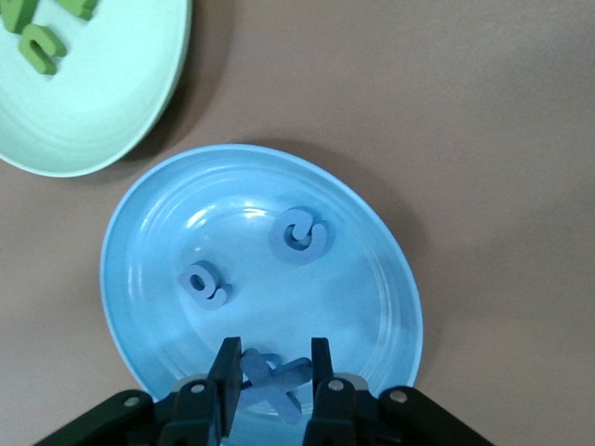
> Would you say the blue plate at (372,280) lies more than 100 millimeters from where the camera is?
Yep.
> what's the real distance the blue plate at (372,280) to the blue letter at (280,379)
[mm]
About 80 millimeters, straight-line.
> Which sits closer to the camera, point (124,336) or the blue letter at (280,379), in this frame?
the blue letter at (280,379)
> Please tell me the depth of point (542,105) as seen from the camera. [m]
Around 0.166 meters.
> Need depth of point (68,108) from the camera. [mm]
236 millimeters or so.
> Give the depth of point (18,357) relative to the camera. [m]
It's 0.322 meters away.
